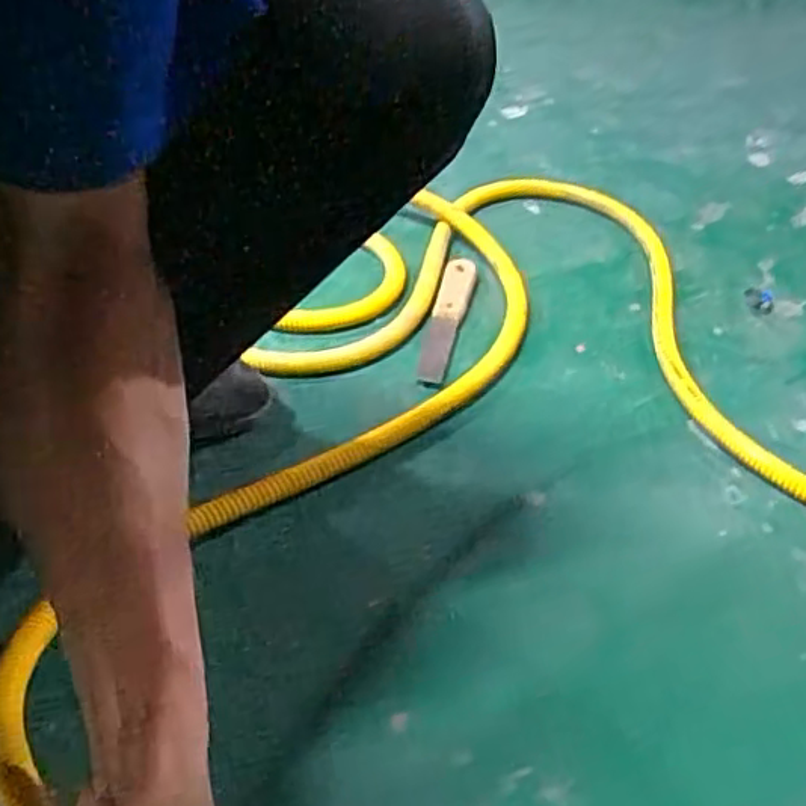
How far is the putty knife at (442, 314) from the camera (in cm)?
77.1
